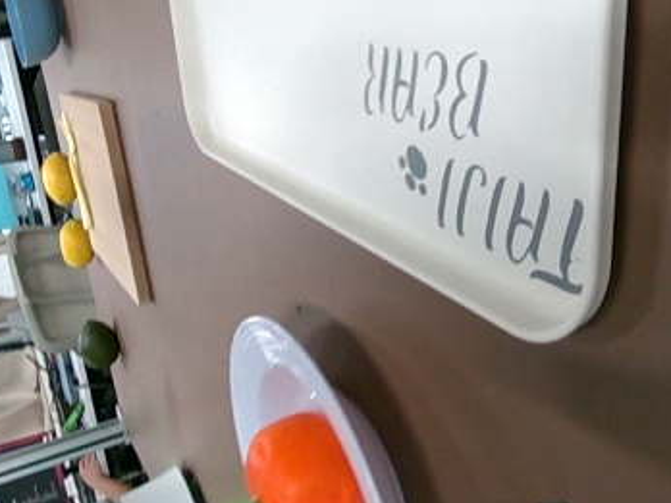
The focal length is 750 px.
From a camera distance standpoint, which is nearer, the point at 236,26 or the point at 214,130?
the point at 236,26

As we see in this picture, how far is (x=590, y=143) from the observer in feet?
0.673

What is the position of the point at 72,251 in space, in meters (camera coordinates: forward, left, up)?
(1.237, 0.427, 0.000)

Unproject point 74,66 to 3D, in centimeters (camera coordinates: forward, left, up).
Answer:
(101.3, 34.8, 24.7)

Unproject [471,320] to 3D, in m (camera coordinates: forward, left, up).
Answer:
(0.288, -0.053, -0.027)

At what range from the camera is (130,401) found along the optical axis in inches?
52.48

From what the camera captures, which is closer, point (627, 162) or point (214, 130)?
point (627, 162)

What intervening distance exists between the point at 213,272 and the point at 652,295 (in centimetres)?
46.2

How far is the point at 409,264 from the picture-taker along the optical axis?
293mm

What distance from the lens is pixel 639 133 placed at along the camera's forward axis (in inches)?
7.63

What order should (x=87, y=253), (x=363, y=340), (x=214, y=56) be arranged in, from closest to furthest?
(x=363, y=340) < (x=214, y=56) < (x=87, y=253)

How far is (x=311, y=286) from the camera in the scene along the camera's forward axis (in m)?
0.432

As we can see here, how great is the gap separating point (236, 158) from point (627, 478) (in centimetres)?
30.9

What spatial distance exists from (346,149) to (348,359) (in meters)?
0.123

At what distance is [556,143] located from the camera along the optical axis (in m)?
0.218

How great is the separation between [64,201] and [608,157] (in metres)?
1.146

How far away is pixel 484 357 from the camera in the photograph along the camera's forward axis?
11.22 inches

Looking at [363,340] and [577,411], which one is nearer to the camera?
[577,411]

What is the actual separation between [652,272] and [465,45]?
98 millimetres

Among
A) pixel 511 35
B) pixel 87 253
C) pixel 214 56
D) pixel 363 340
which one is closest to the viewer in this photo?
pixel 511 35

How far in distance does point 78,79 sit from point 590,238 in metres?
0.923

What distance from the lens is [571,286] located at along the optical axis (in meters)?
0.227

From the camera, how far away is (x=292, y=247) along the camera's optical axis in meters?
0.443
